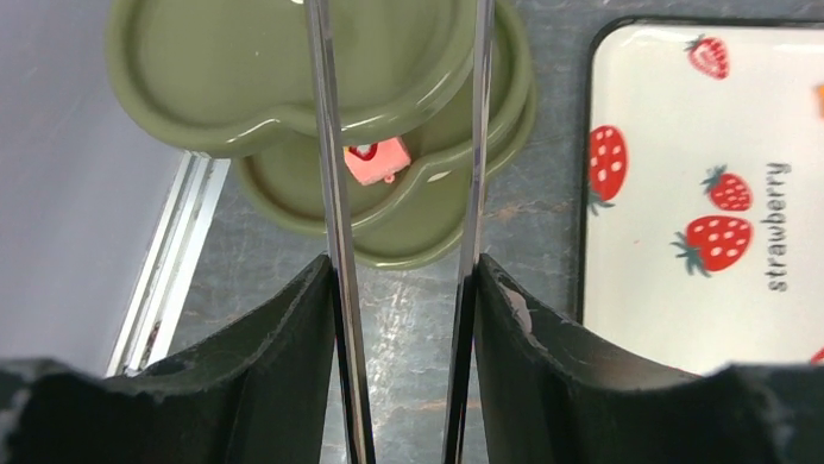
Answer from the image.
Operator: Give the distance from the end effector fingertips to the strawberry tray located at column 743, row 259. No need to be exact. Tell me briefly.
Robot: The gap is 16 inches.
